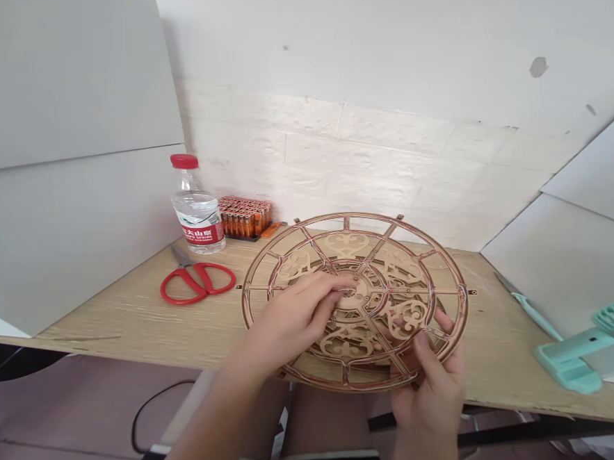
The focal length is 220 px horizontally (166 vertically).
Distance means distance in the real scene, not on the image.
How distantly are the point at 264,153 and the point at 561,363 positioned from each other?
651mm

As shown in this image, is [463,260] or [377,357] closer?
[377,357]

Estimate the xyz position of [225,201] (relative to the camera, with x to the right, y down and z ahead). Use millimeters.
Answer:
(-178, -83, 520)

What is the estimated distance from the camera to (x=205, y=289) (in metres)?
0.352

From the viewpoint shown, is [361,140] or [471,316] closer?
[471,316]

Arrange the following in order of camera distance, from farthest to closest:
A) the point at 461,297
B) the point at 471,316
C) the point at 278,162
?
the point at 278,162 → the point at 471,316 → the point at 461,297

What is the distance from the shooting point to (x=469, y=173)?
41.3cm

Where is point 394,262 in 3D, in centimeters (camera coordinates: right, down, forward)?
(10.7, 5.2, 25.3)

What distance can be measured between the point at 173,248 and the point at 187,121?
32.2cm

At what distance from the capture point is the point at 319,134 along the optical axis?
1.378 ft

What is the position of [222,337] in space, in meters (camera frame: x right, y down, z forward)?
(-0.104, 0.180, 0.286)

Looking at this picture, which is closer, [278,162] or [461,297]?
[461,297]

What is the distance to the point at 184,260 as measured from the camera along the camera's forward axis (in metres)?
0.420

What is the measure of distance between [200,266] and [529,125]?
66.3 centimetres

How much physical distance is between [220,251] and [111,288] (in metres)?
0.165

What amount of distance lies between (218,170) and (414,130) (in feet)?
1.351

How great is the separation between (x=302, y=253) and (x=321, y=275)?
0.070 m

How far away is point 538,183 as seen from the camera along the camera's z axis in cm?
39.8

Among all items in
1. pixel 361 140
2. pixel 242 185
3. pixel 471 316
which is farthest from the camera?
pixel 242 185

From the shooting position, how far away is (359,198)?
49.5 centimetres

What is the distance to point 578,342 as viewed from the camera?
0.767ft

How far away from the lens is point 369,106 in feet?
1.234

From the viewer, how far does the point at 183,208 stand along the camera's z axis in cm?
37.6
